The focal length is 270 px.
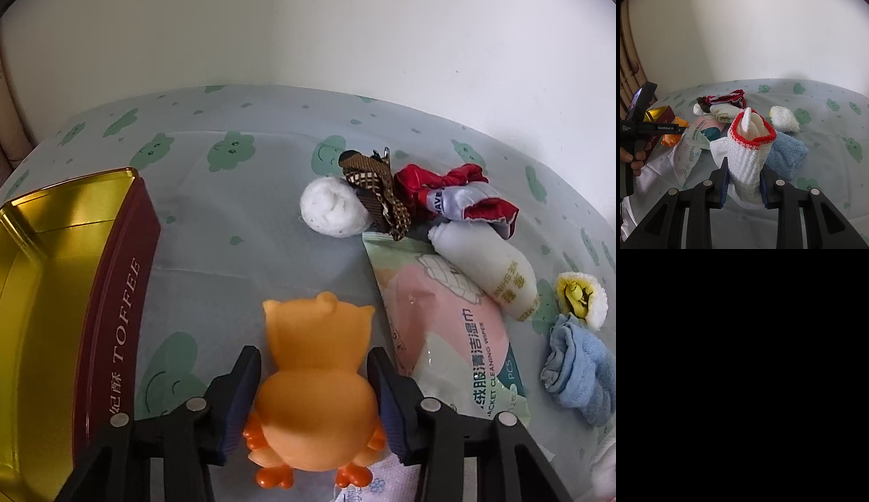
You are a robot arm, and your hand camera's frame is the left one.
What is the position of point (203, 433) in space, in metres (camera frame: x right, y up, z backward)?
(-0.031, -0.052, -0.061)

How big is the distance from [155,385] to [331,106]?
1.076 ft

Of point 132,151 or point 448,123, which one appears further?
point 448,123

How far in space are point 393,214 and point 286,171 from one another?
10.7 centimetres

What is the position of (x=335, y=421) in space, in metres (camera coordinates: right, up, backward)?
(0.009, -0.058, -0.080)

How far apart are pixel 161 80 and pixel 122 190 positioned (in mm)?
307

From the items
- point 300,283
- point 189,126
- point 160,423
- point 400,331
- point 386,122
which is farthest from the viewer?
point 386,122

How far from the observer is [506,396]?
9.2cm

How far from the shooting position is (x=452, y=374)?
0.10m

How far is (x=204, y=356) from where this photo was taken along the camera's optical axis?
0.13 m

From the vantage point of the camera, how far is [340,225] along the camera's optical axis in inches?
6.44

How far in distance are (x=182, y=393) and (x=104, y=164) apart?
0.26 meters

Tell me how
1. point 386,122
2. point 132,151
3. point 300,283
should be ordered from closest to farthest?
point 300,283, point 132,151, point 386,122

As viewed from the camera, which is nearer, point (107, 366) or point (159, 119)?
point (107, 366)

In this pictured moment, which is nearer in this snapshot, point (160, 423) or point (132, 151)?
point (160, 423)

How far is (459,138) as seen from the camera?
0.983ft

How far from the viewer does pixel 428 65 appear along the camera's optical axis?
265 millimetres

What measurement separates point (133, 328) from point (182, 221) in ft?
0.28

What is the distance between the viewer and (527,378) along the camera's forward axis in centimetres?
12.7

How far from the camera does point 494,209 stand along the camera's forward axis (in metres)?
0.15

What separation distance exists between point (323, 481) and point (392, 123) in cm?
34.4

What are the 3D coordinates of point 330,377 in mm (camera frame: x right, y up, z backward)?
(8, -47, -93)

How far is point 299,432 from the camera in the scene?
7.9cm
